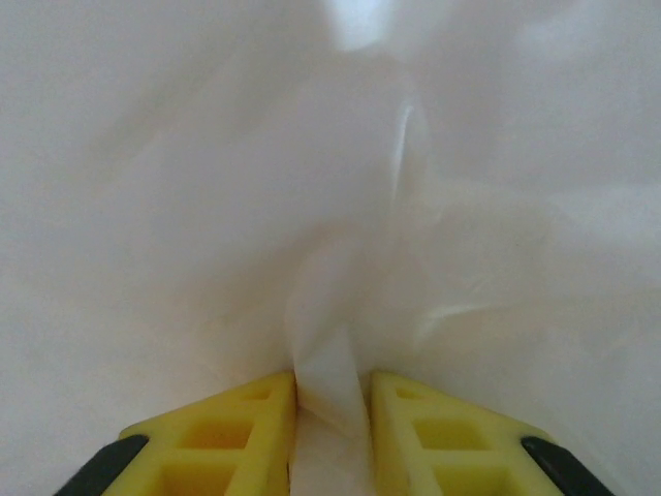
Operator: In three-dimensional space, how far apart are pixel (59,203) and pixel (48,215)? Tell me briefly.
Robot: Looks like 0.4 centimeters.
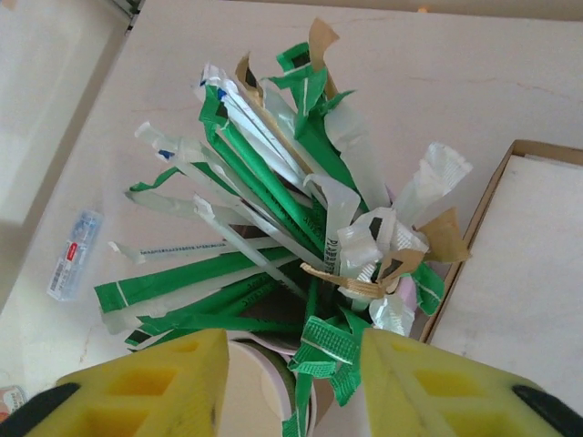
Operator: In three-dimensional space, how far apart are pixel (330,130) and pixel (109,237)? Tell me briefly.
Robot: Looks like 43.5 centimeters.
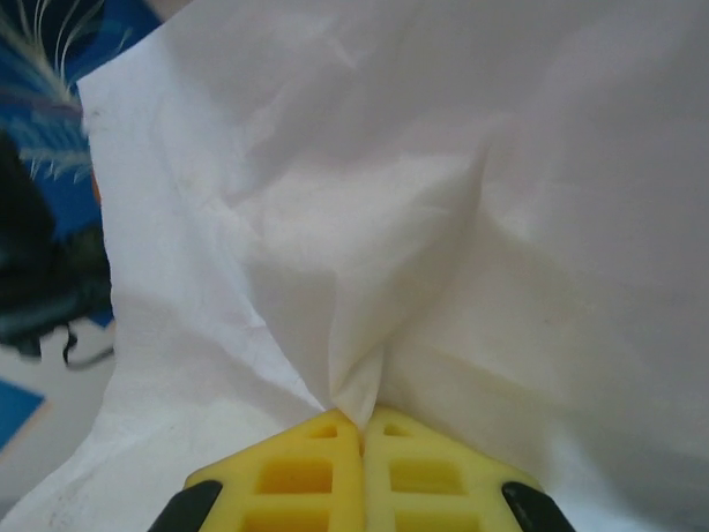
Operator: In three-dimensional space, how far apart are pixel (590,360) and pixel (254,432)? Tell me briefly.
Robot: Looks like 7.9 centimeters.
